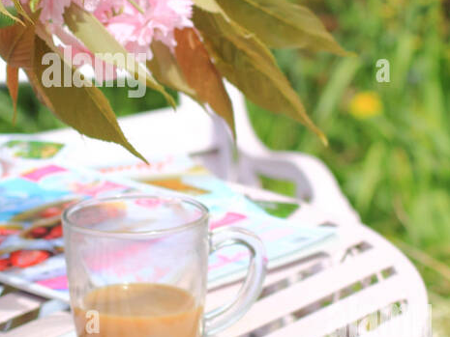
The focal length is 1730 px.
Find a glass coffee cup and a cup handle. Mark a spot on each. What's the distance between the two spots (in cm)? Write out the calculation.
Glass coffee cup: pixel (149, 285), depth ≈ 91.0 cm
Cup handle: pixel (248, 282), depth ≈ 95.1 cm
Offset across the image ≈ 5.5 cm
Depth offset = 95.1 - 91.0 = 4.1 cm
Total distance = √(offset across the image² + depth offset²) = √(5.5² + 4.1²) = 6.9 cm
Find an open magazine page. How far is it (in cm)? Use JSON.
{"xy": [34, 198], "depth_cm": 118.3}
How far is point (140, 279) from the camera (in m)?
0.908
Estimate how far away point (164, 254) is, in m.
0.906
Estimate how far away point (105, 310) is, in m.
0.911
